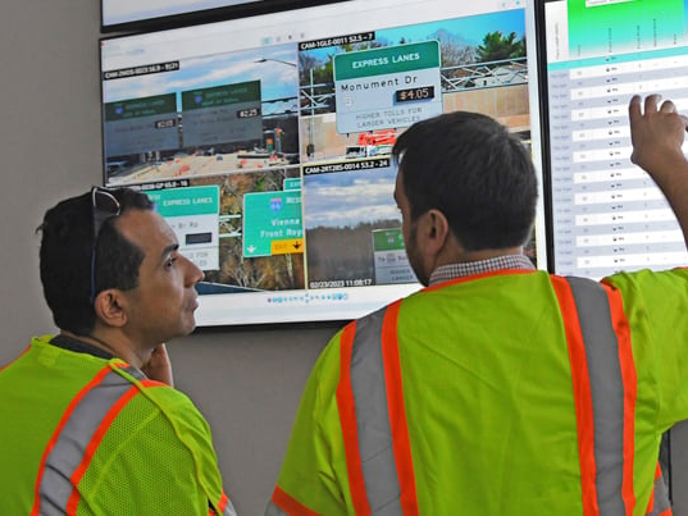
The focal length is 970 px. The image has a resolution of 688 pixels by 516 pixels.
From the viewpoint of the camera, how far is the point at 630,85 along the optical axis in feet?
7.38

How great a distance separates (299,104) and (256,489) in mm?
1046

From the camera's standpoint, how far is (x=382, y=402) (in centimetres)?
120

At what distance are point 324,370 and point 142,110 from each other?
68.1 inches

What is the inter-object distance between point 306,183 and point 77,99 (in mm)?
833

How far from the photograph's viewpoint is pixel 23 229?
9.74ft

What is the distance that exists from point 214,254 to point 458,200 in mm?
1532

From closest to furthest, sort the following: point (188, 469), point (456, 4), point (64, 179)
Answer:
point (188, 469) < point (456, 4) < point (64, 179)

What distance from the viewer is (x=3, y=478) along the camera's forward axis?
146 cm

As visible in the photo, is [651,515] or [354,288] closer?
[651,515]

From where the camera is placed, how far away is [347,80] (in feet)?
8.32

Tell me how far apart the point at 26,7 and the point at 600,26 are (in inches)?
68.8

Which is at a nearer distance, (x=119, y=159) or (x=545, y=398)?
(x=545, y=398)

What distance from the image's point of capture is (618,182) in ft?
7.39

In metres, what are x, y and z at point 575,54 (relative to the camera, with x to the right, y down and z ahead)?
(0.55, -0.49, 2.30)

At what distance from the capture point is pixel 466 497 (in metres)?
1.18

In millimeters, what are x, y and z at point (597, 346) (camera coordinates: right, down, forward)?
(306, 107, 1160)

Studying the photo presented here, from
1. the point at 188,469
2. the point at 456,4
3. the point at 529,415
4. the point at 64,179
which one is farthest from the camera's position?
the point at 64,179

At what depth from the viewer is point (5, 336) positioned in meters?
2.96

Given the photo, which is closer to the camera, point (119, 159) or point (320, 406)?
point (320, 406)

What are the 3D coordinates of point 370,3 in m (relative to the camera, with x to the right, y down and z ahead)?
(0.07, -0.66, 2.52)

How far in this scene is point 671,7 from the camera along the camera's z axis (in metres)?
2.21

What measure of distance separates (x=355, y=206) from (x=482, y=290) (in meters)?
1.32
